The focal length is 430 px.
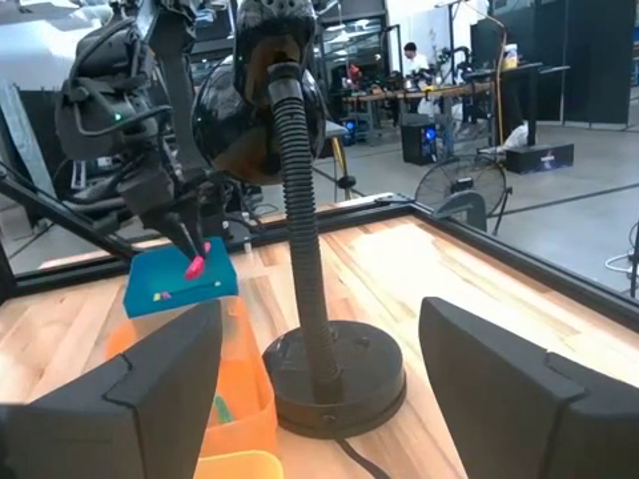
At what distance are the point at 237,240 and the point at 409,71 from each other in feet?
15.616

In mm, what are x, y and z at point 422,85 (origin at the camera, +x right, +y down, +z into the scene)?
(1108, -1671, 4802)

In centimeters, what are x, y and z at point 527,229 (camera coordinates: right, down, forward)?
(134.8, -6.4, 292.1)

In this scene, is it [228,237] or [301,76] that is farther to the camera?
[228,237]

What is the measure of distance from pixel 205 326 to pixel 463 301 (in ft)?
1.529

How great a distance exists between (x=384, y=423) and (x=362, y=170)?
4445mm

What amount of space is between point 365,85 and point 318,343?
514.8 cm

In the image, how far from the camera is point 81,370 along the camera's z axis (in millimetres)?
453

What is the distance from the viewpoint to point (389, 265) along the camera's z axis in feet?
2.050

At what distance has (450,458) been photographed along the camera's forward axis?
0.997 ft

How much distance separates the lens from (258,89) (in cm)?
32.3

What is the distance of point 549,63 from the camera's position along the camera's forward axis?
14.700 feet

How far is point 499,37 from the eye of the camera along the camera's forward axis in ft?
13.949

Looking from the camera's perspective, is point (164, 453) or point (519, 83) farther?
point (519, 83)

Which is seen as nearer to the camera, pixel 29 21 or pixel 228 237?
pixel 228 237

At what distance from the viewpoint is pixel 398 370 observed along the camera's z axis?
1.178 ft

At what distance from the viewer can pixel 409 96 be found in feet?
15.498

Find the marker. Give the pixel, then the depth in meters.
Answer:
(196, 264), 0.519 meters
